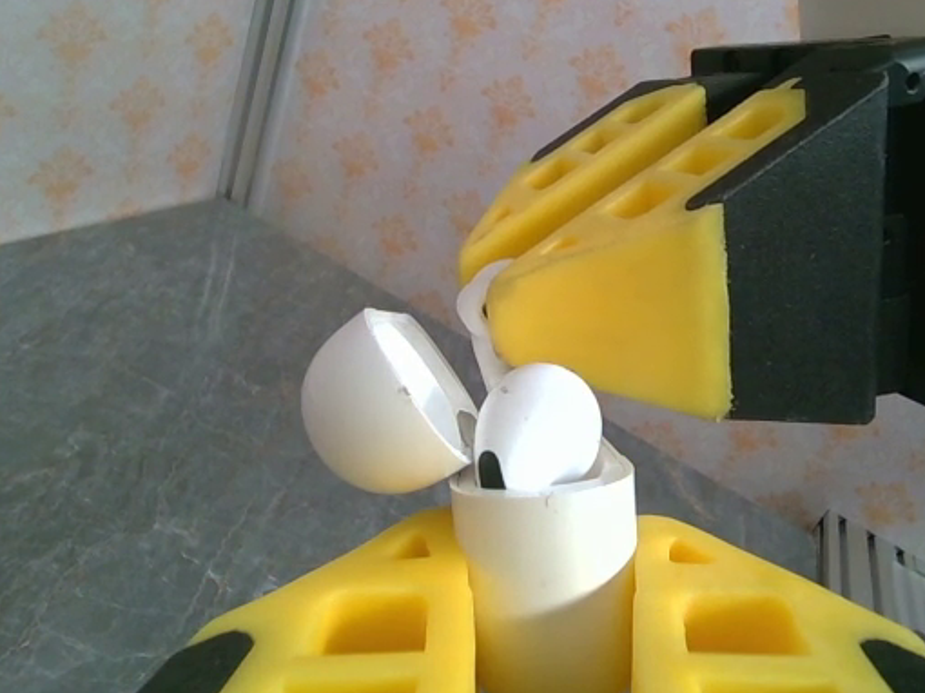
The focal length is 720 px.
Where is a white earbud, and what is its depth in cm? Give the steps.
Location: (539, 423)
Endpoints: (476, 427), (601, 427)
Size in pixels = 601 - 476 = 125 px
Physical size ≈ 1.4 cm
Depth = focal length * physical size / size in pixels = 720 * 1.4 / 125 = 8.1 cm
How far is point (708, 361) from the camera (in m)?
0.108
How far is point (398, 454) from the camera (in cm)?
7.4
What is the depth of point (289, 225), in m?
0.827
